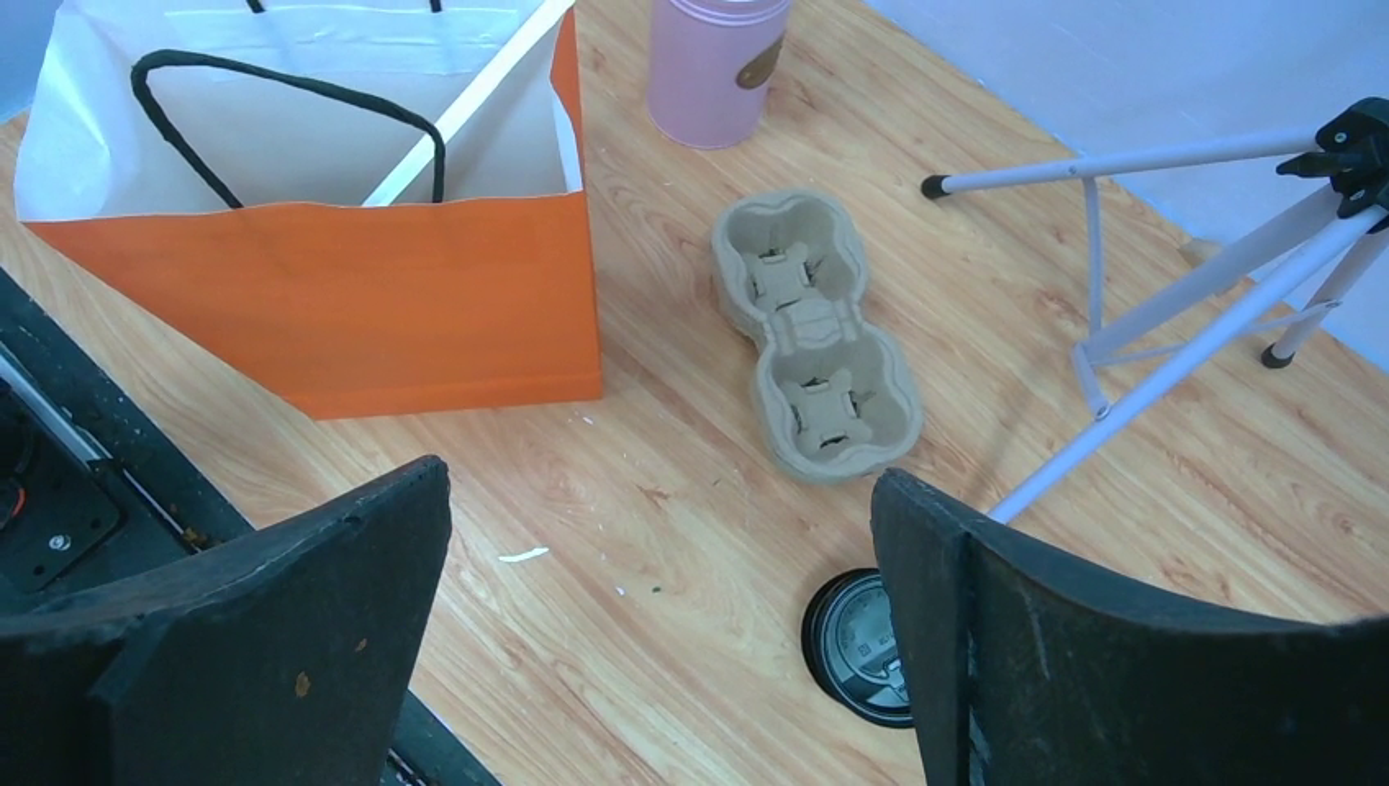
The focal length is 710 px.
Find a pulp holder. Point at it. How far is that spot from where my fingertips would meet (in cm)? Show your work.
Where the fingertips would meet: at (659, 474), depth ≈ 14.9 cm
Pulp holder: at (836, 397), depth ≈ 51.5 cm
Ahead = object depth − fingertip depth = 51.5 − 14.9 = 36.6 cm
Right of the fingertips ≈ 11.5 cm
Down from the fingertips ≈ -1.2 cm
Total distance = √(ahead² + right² + down²) = √(36.6² + 11.5² + (-1.2)²) = 38.4 cm
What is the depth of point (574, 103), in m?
0.304
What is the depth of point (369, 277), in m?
0.320
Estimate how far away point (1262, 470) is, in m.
0.562
